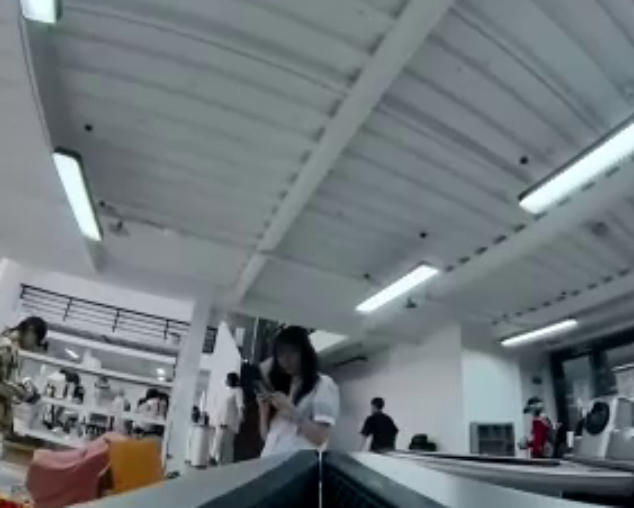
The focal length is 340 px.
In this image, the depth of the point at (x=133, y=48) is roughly 5.7 ft.
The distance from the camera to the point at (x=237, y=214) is 10.4 ft.
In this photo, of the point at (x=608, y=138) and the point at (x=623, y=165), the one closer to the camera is the point at (x=608, y=138).
